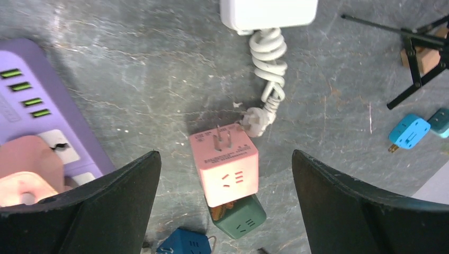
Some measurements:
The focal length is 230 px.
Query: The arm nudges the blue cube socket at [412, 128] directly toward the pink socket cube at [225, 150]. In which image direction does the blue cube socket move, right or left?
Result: left
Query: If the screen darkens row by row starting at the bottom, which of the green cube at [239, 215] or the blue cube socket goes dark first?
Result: the green cube
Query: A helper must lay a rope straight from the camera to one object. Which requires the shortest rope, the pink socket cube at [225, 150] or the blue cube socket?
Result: the pink socket cube
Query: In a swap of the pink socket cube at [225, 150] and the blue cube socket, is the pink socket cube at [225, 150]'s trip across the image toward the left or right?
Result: right
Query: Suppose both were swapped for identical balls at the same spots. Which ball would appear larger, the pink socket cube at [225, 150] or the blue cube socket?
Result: the pink socket cube
